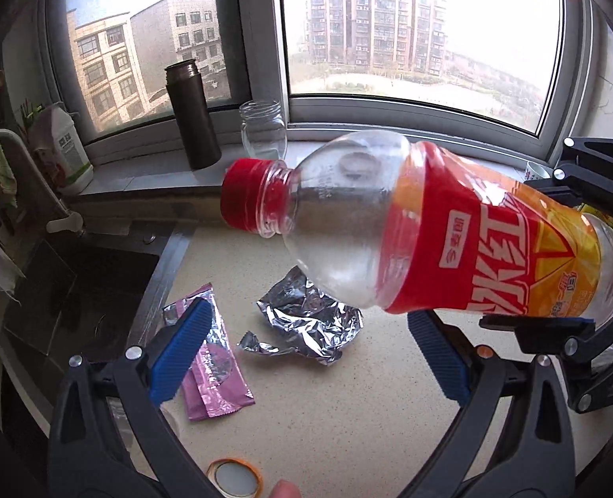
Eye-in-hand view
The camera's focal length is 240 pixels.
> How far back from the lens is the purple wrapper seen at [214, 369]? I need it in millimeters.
249
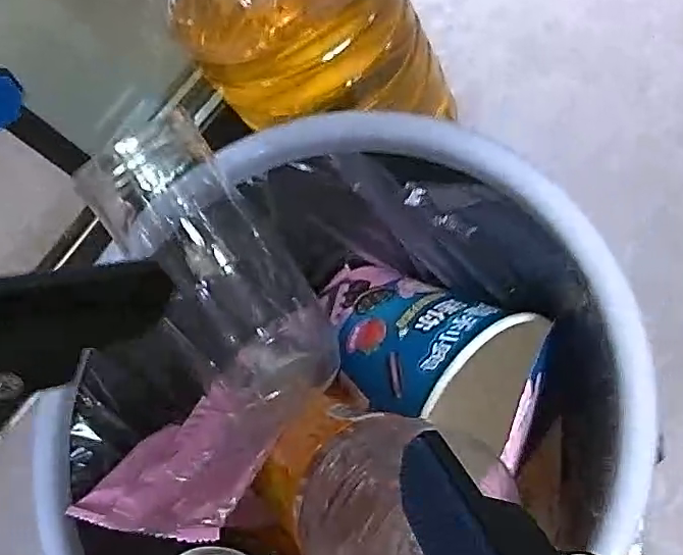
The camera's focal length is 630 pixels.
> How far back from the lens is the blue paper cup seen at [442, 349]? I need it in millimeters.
220
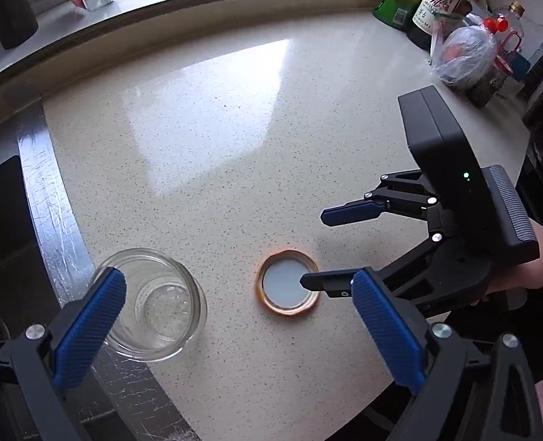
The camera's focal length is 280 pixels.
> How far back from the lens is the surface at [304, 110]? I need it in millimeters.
308
